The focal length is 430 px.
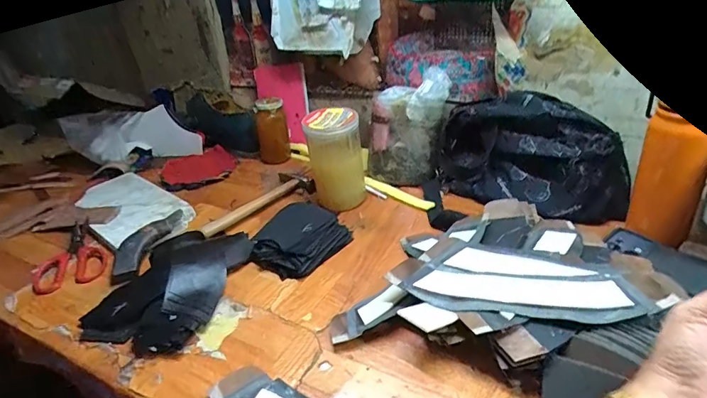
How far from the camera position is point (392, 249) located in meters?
0.68

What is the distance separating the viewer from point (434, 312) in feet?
1.60

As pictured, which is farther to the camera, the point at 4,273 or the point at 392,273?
the point at 4,273

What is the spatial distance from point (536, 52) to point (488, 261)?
0.44 metres

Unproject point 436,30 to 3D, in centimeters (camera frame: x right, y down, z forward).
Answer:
(16.4, -33.1, 84.0)

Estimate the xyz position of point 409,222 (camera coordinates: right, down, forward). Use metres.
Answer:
(0.095, 0.040, 0.731)

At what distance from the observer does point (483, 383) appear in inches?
18.17

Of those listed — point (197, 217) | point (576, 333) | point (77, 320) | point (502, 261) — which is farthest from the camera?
point (197, 217)

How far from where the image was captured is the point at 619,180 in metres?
0.68

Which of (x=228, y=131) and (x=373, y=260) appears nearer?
(x=373, y=260)

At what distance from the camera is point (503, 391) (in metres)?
0.45

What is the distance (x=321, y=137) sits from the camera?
2.414 ft

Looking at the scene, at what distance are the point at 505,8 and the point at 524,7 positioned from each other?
0.03m

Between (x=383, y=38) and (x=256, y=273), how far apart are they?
56.9cm

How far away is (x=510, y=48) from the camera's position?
0.79 metres

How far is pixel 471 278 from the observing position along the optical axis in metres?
0.53

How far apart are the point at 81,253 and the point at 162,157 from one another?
0.44 meters

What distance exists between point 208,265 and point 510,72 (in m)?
0.64

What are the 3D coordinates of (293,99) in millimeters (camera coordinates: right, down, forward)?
(-150, -249, 1066)

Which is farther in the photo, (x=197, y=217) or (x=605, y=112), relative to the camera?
(x=197, y=217)

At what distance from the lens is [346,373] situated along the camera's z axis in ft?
1.59

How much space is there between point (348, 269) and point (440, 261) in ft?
0.47

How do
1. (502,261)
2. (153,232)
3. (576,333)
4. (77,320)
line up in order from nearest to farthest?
(576,333) → (502,261) → (77,320) → (153,232)
